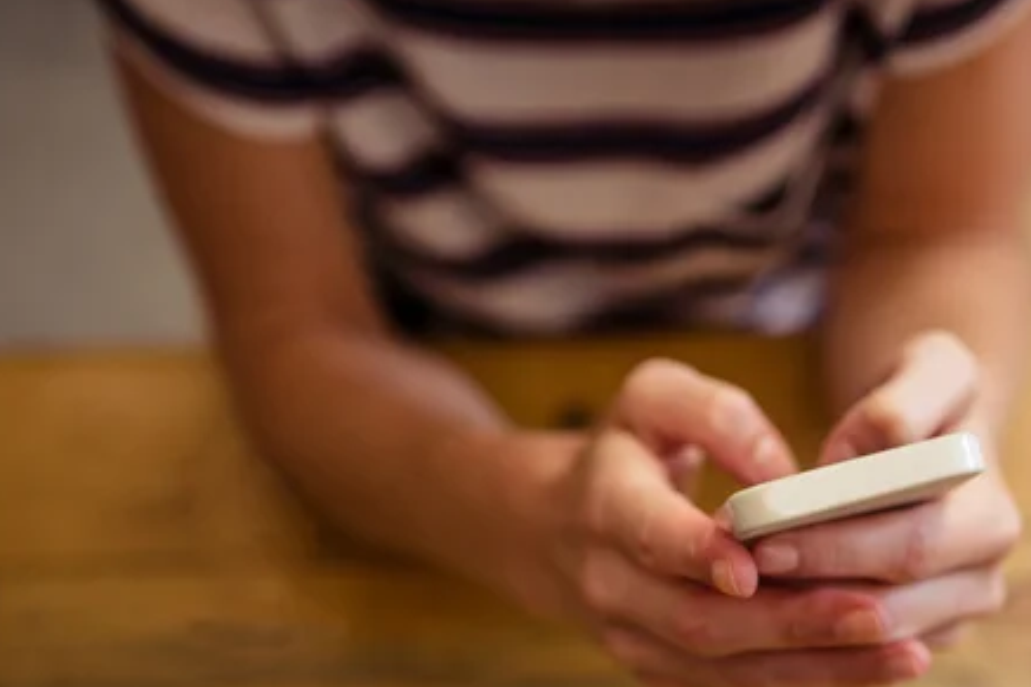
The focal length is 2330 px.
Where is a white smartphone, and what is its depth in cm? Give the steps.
Pixel: (857, 487)
Edges: (732, 518), (980, 454)
Span in pixels = √((980 − 732)² + (518 − 454)²) = 256 px
Actual span ≈ 5.9 cm
Distance = focal length × actual span / span in pixels = 2330 × 5.9 / 256 = 53.7 cm
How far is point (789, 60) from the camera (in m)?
0.714
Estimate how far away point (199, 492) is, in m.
0.792
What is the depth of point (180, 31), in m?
0.699
